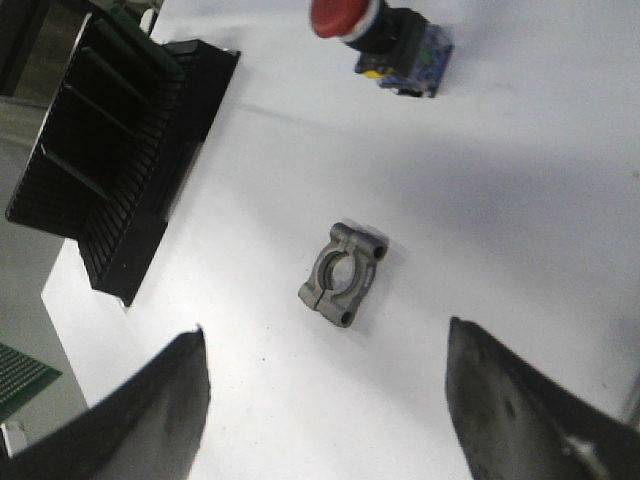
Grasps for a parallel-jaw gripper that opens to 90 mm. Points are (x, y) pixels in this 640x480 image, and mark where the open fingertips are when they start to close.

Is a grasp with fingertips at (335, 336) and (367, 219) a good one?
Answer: Yes

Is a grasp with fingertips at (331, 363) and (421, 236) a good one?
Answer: No

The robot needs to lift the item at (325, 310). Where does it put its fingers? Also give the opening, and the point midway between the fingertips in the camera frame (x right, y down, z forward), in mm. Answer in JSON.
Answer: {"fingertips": [[315, 252], [382, 298]], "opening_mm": 62, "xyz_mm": [17, 26, 283]}

